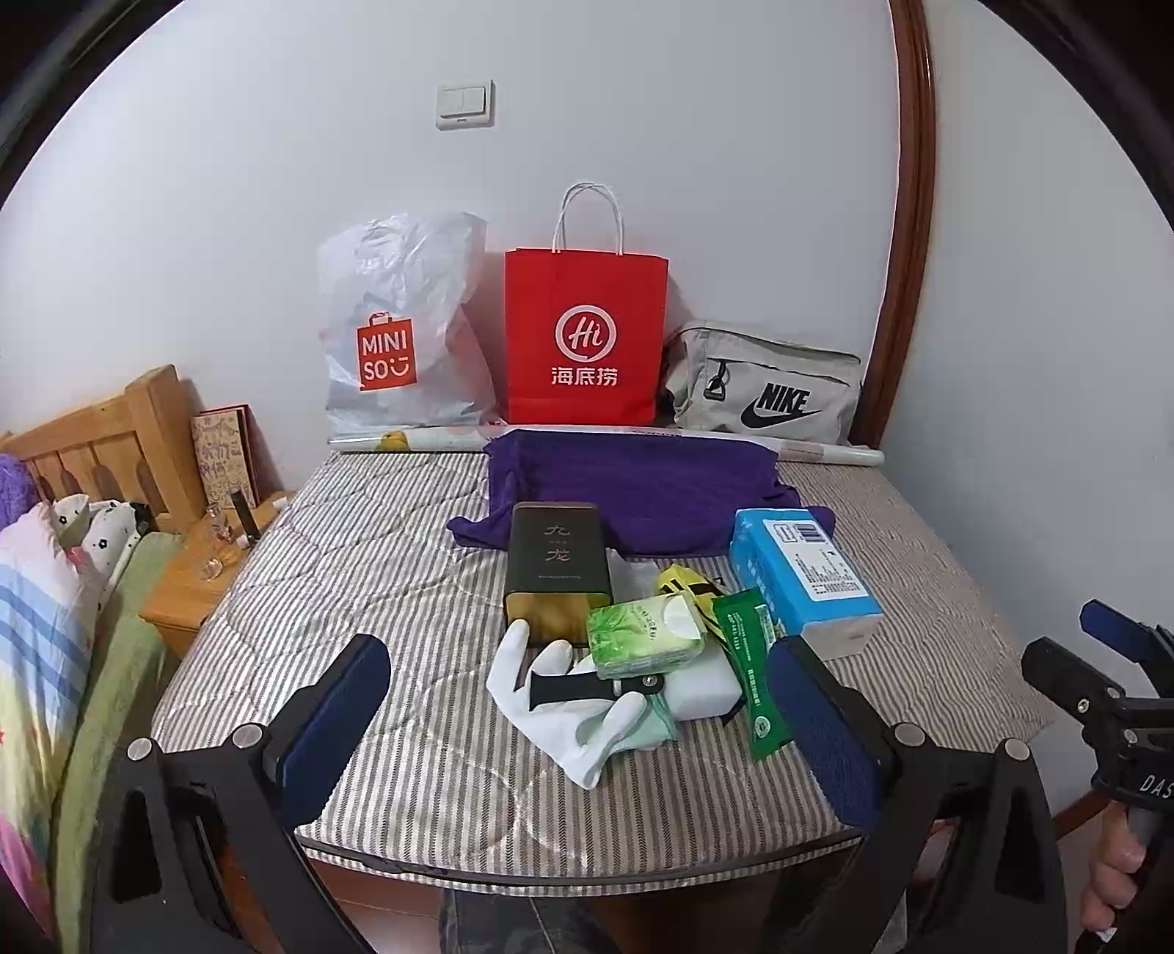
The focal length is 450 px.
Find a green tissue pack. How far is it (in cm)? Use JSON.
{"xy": [646, 635], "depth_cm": 28.9}
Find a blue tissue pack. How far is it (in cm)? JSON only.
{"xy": [804, 577], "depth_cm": 34.0}
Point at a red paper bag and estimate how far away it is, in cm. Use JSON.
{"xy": [584, 338], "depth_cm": 60.5}
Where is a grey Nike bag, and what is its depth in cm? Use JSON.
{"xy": [767, 390], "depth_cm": 62.8}
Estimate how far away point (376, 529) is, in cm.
46.4
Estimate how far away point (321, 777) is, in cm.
6.7
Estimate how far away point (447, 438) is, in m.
0.60
